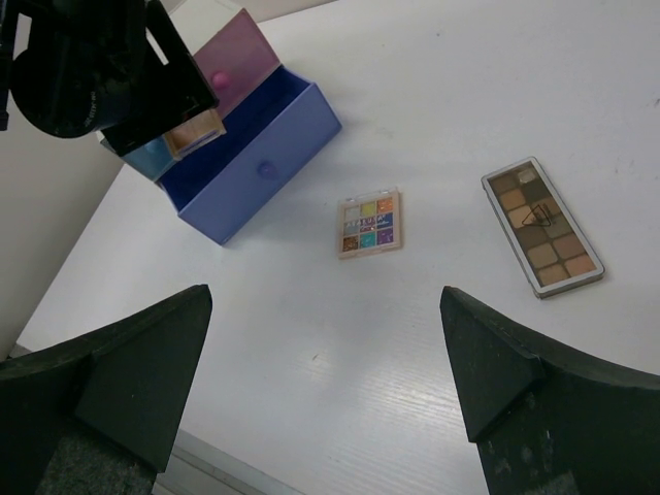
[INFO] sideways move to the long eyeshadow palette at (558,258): 18 cm to the right
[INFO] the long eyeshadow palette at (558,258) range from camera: 32 cm
